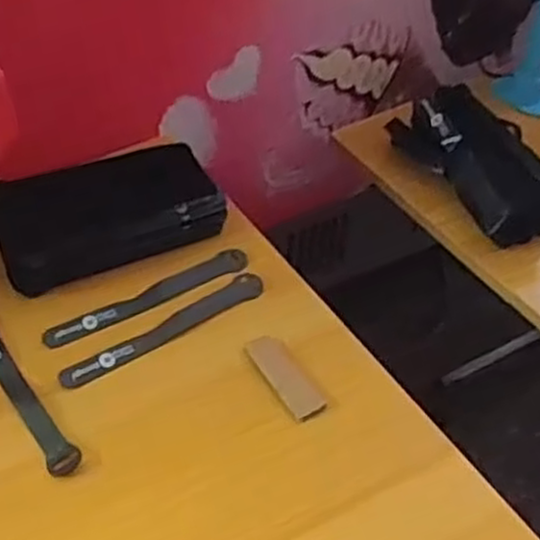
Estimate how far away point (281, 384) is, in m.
0.59
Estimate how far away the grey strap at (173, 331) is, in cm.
62.9
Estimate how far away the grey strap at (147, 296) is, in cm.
65.7
